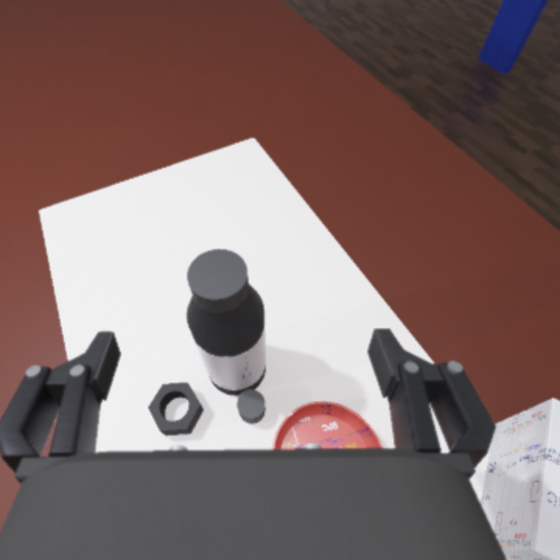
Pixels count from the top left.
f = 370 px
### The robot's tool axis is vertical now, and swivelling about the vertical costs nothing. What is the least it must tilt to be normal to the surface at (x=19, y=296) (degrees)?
0°

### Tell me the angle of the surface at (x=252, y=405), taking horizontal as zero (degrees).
1°

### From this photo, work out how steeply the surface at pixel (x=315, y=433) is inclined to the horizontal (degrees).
0°

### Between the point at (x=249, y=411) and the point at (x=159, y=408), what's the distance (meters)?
0.06 m

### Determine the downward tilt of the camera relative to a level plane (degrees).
56°

